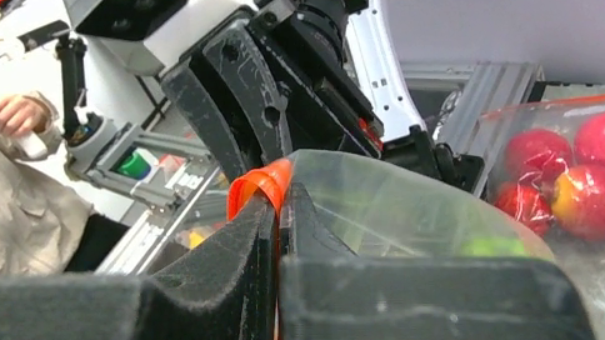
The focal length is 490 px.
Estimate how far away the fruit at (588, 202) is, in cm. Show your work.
Physical span ≈ 7.6 cm
Edge pixels: (576, 165), (601, 238)
Span in the image = √((601 - 576)² + (238 - 165)²) = 77 px
Depth = focal length · physical span / span in the image = 490 · 7.6 / 77 = 48.4 cm
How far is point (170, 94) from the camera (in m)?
0.233
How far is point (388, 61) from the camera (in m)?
0.563
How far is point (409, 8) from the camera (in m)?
0.789
